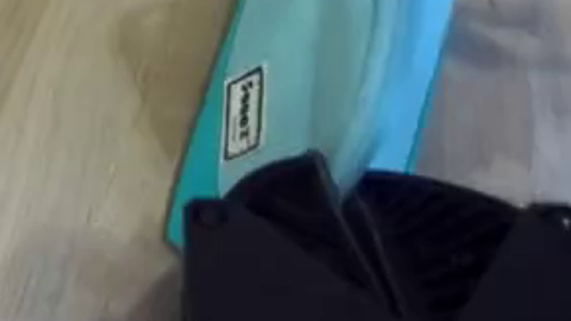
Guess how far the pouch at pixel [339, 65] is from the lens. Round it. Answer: 22 centimetres
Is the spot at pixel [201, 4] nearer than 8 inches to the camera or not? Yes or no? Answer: no
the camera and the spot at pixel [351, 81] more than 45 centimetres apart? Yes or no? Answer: no
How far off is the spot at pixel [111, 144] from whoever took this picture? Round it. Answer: 27 centimetres
